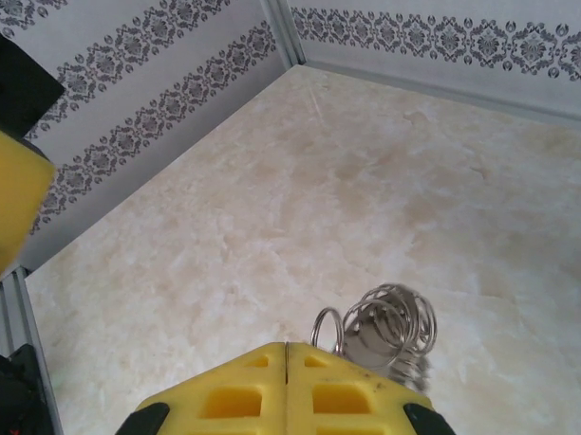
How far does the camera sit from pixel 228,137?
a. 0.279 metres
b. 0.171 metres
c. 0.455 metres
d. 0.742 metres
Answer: d.
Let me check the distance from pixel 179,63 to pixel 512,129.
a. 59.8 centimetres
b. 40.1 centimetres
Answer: a.
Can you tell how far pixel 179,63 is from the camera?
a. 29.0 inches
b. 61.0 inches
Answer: a.
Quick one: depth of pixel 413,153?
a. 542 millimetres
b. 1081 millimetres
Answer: a.
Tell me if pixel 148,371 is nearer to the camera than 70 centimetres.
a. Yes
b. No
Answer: a.
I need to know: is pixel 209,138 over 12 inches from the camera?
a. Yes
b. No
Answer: a.
